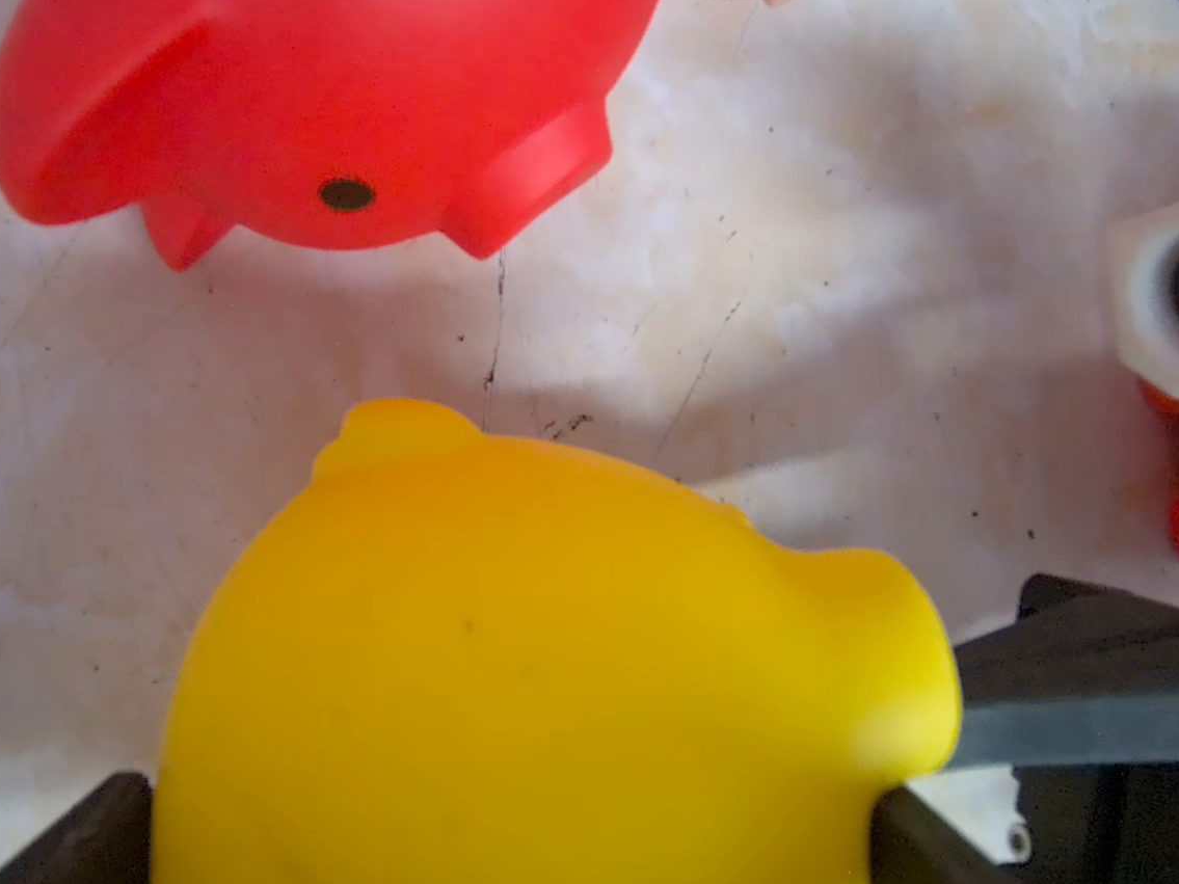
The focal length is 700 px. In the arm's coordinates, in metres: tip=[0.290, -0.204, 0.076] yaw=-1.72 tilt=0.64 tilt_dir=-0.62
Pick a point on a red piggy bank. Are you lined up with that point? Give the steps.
Red piggy bank: pixel (333, 20)
Spot straight below the gripper: (491, 810)
Offset right in the picture: about -0.025 m
Offset up in the picture: about 0.089 m
Picture right, in the arm's axes = (cos(yaw), sin(yaw)) = (cos(-1.72), sin(-1.72)) = (-0.149, -0.989)
Picture up, in the arm's axes = (-sin(yaw), cos(yaw)) = (0.989, -0.149)
Move = offset right * picture right + offset up * picture up = -0.025 * (-0.149, -0.989) + 0.089 * (0.989, -0.149) = (0.092, 0.011) m
Goal = tip + move = (0.290, -0.204) + (0.092, 0.011) = (0.382, -0.193) m
Length of the move = sqrt(0.092^2 + 0.011^2) = 0.093 m
Lined up (within 0.02 m)? 0.093 >= 0.02, so no
